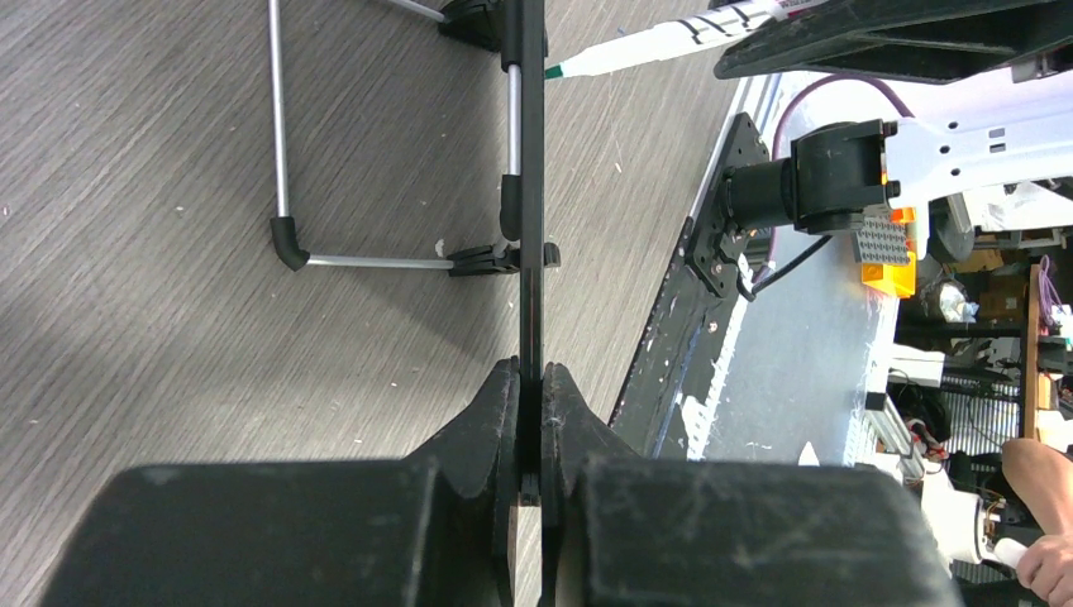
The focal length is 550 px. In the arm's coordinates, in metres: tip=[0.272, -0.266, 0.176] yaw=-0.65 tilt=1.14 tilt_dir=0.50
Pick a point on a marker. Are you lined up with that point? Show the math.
Marker: pixel (702, 32)
Where the gripper would land if it went straight down: (314, 369)
Offset right in the picture ≈ 0.035 m
Offset up in the picture ≈ 0.097 m
Picture right, in the arm's axes = (cos(yaw), sin(yaw)) = (cos(-0.65), sin(-0.65)) = (0.796, -0.605)
Picture up, in the arm's axes = (-sin(yaw), cos(yaw)) = (0.605, 0.796)
Move = offset right × picture right + offset up × picture up = 0.035 × (0.796, -0.605) + 0.097 × (0.605, 0.796) = (0.087, 0.056) m
New position = tip + move = (0.272, -0.266) + (0.087, 0.056) = (0.359, -0.210) m
Distance to move = √(0.087² + 0.056²) = 0.103 m
Lined up (within 0.02 m)? 0.103 ≥ 0.02, so no
